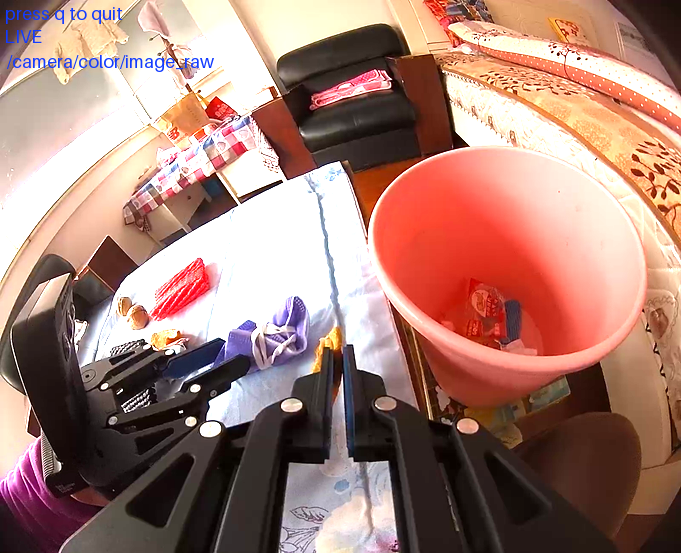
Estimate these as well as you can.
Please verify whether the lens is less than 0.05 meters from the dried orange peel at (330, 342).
nope
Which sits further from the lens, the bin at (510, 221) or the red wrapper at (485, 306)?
the red wrapper
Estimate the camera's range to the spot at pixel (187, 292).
0.279 meters
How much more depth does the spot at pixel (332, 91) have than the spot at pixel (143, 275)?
0.797 meters
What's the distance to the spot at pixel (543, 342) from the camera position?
0.280 meters
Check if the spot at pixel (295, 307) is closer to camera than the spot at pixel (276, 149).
yep
